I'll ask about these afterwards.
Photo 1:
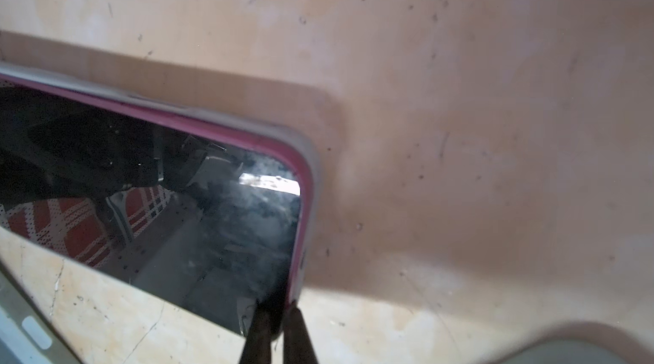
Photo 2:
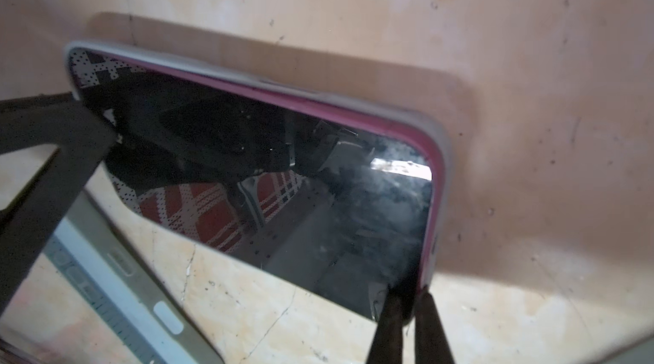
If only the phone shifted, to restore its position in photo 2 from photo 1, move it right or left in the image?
right
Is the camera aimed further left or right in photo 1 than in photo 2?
right
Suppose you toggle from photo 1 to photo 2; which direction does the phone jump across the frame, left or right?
right
